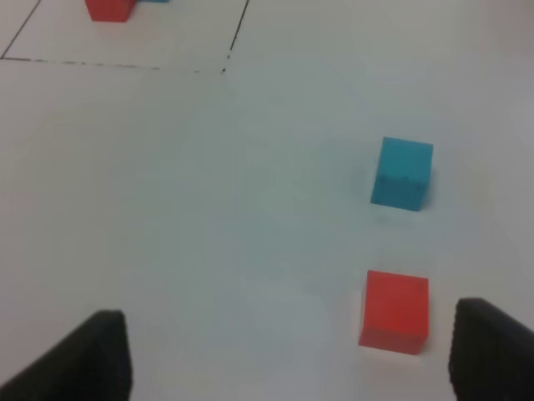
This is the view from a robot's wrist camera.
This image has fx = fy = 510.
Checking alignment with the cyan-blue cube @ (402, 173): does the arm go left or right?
right
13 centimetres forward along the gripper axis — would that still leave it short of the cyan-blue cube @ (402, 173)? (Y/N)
Y
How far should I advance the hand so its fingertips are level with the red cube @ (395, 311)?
17.1 centimetres
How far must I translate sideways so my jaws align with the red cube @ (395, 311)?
8.3 centimetres right
